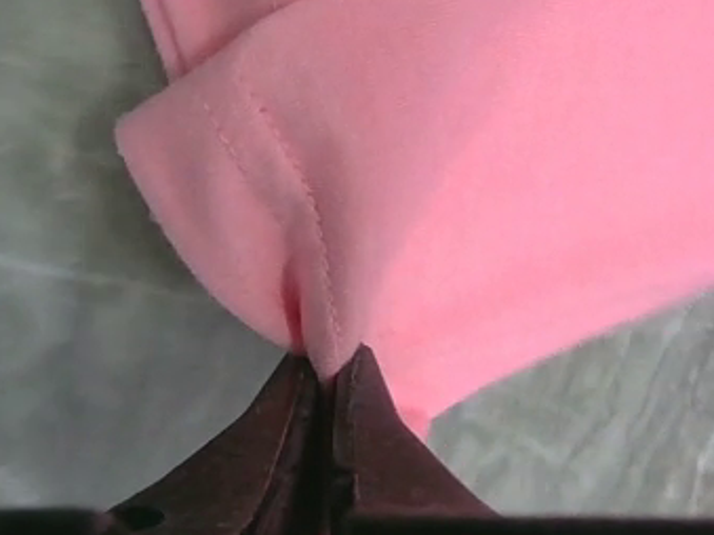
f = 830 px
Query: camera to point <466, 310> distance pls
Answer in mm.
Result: That's 174 millimeters.
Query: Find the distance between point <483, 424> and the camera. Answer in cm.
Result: The depth is 20 centimeters.
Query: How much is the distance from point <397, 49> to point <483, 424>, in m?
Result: My estimate is 0.09 meters.
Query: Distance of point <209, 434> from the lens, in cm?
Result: Estimated at 18 centimeters.
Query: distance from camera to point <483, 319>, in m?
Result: Its depth is about 0.18 meters.
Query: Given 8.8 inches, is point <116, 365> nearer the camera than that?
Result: yes
